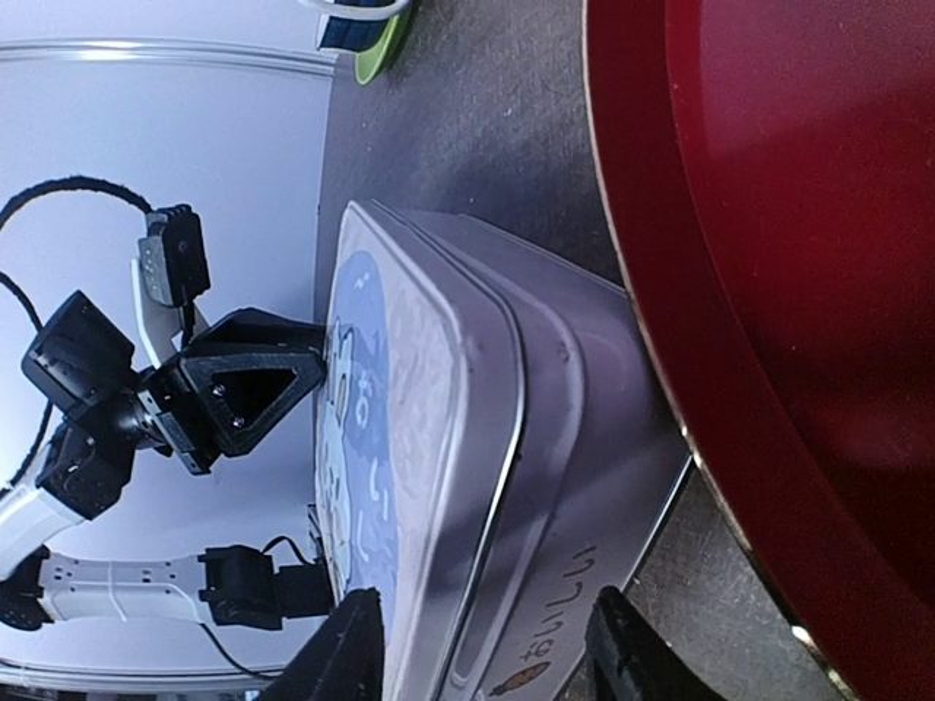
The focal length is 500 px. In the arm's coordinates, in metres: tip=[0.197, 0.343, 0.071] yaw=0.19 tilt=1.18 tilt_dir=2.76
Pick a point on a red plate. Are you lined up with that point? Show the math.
Red plate: pixel (764, 130)
Where the gripper would land, going straight down: (684, 556)
Error right in the picture ~ 0.037 m
Error up in the picture ~ 0.104 m
Picture right, in the arm's axes = (cos(yaw), sin(yaw)) = (cos(0.19), sin(0.19)) = (0.982, 0.189)
Picture up, in the arm's axes = (-sin(yaw), cos(yaw)) = (-0.189, 0.982)
Move = error right * picture right + error up * picture up = 0.037 * (0.982, 0.189) + 0.104 * (-0.189, 0.982) = (0.017, 0.109) m
Target = tip + move = (0.197, 0.343) + (0.017, 0.109) = (0.214, 0.452) m
Length of the move = sqrt(0.017**2 + 0.109**2) = 0.110 m
Lined up (within 0.02 m)? 0.110 >= 0.02, so no
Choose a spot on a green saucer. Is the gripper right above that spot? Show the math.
Green saucer: pixel (374, 59)
Where the gripper would land, going straight down: (684, 556)
Error right in the picture ~ -0.261 m
Error up in the picture ~ 0.338 m
Picture right, in the arm's axes = (cos(yaw), sin(yaw)) = (cos(0.19), sin(0.19)) = (0.982, 0.189)
Picture up, in the arm's axes = (-sin(yaw), cos(yaw)) = (-0.189, 0.982)
Move = error right * picture right + error up * picture up = -0.261 * (0.982, 0.189) + 0.338 * (-0.189, 0.982) = (-0.320, 0.283) m
Target = tip + move = (0.197, 0.343) + (-0.320, 0.283) = (-0.123, 0.626) m
Length of the move = sqrt((-0.320)**2 + 0.283**2) = 0.427 m
Lined up (within 0.02 m)? 0.427 >= 0.02, so no
